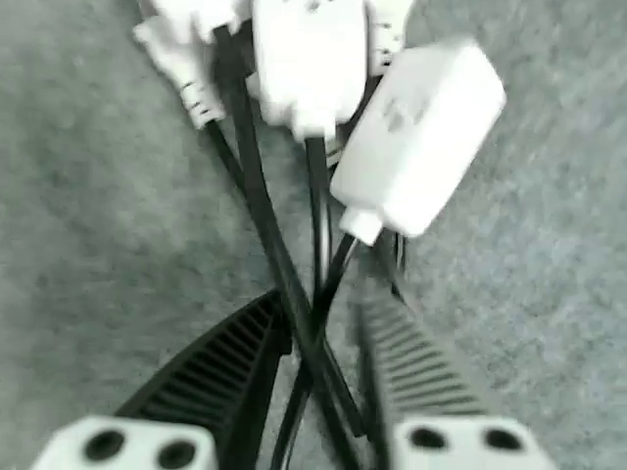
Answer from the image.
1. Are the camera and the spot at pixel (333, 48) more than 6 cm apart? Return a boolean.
True
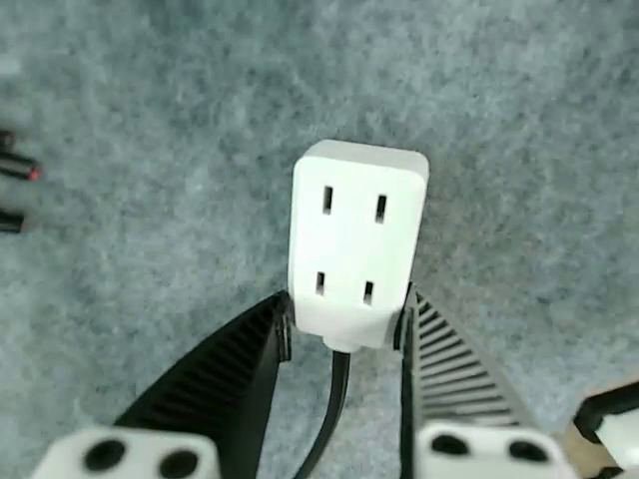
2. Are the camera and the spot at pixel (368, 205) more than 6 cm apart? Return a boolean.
True
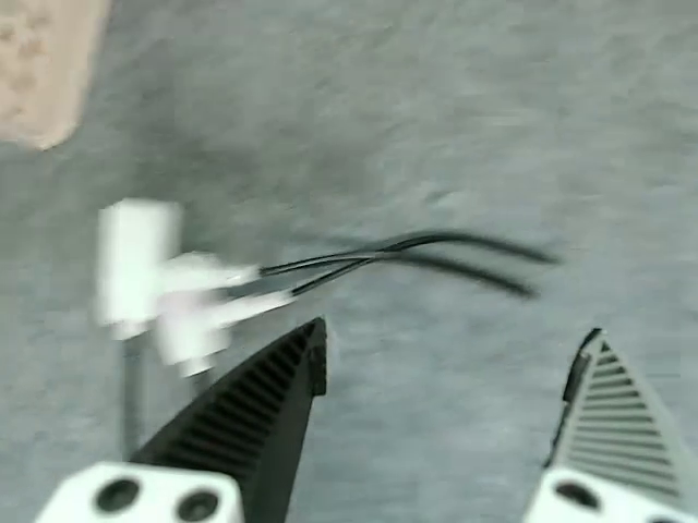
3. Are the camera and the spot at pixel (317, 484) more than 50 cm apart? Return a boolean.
False
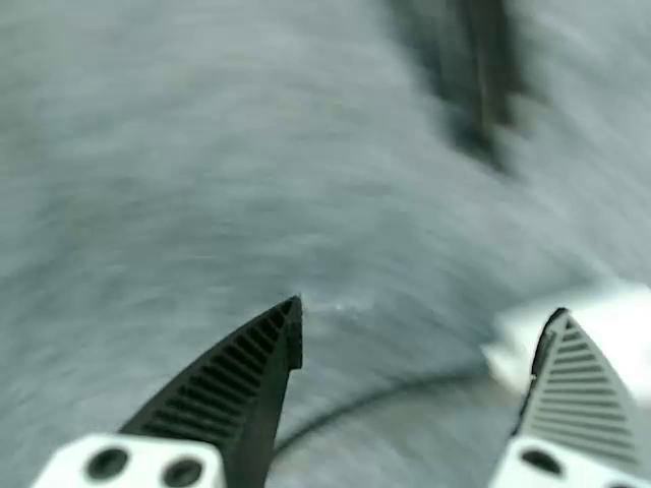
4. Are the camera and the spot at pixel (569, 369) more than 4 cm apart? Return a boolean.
True
